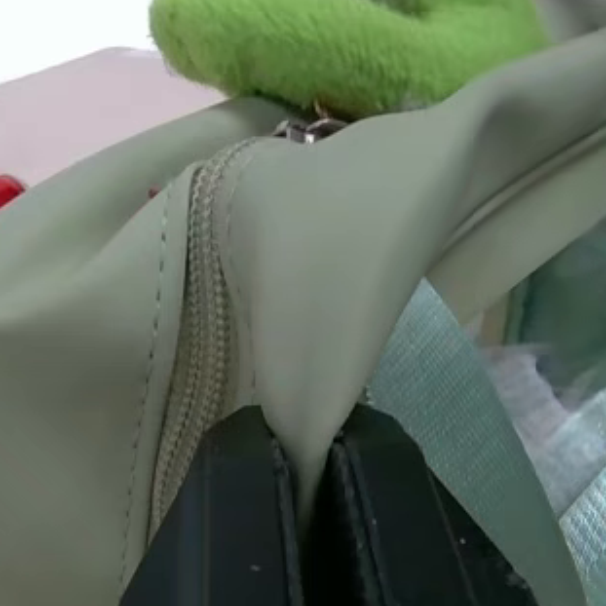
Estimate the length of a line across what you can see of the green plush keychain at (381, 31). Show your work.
True span ≈ 7.4 cm
Edges: (166, 57), (536, 14)
Apparent span = √((536 - 166)² + (57 - 14)²) = 372 px
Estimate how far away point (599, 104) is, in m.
0.134
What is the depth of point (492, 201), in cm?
12.6
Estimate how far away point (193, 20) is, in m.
0.137
